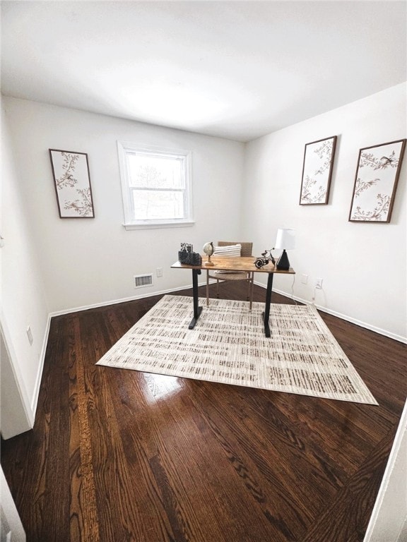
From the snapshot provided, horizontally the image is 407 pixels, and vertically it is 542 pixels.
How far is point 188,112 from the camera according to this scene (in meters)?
2.53

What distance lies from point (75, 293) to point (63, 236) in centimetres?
74

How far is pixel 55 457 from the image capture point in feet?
3.85

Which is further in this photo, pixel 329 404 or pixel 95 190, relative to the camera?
pixel 95 190

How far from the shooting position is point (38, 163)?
7.75 feet

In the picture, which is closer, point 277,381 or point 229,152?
point 277,381

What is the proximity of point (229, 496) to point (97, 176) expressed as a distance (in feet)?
10.4

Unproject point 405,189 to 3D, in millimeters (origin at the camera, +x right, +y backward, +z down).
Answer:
(1923, -2025, -775)

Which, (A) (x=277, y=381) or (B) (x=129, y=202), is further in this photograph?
(B) (x=129, y=202)

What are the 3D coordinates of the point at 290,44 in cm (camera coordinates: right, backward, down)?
(60, -147, -157)

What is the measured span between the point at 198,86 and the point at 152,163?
4.34ft

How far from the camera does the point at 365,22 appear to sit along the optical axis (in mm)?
1296

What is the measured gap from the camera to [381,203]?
85.7 inches

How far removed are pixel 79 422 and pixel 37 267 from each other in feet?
5.95

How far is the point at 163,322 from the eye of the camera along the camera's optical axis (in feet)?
8.37

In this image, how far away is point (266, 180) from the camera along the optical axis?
3.44 metres

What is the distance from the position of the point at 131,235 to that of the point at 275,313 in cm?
225

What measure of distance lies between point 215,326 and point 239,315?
0.41 m

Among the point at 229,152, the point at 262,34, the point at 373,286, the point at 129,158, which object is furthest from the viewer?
the point at 229,152

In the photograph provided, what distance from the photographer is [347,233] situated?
251 cm

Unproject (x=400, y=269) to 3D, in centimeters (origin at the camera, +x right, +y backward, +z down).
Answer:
(197, -214, -2)

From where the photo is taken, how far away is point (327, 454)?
1181 mm

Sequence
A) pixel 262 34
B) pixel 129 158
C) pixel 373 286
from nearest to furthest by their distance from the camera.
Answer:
1. pixel 262 34
2. pixel 373 286
3. pixel 129 158
